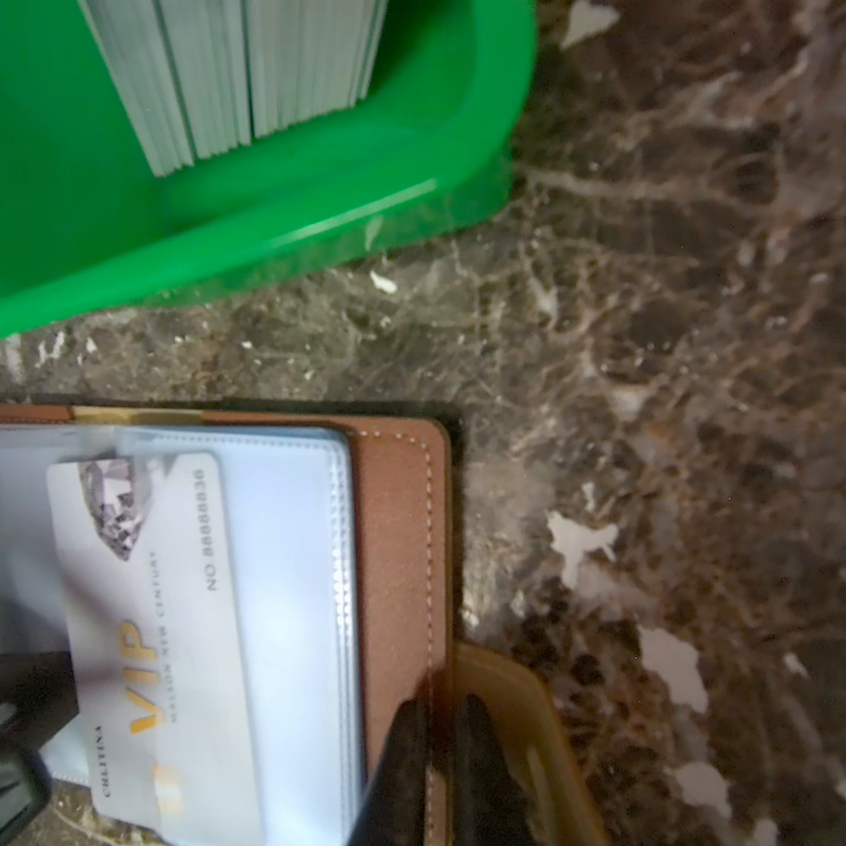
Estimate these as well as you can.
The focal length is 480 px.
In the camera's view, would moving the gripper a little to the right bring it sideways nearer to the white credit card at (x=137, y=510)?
no
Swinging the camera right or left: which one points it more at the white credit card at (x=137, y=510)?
left
